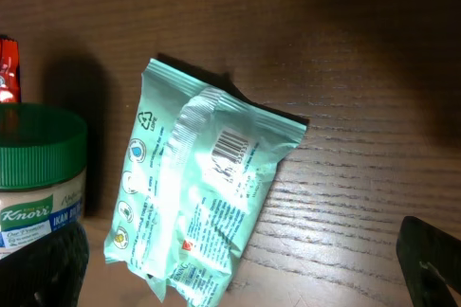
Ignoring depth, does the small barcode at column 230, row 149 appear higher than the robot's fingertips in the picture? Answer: yes
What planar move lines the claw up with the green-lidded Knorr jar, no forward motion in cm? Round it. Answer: left 11cm, up 1cm
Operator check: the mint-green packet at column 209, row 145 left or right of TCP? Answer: left
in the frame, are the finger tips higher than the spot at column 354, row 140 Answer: no
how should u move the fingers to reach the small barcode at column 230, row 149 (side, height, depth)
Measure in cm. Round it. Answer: left 0cm, up 1cm, forward 5cm
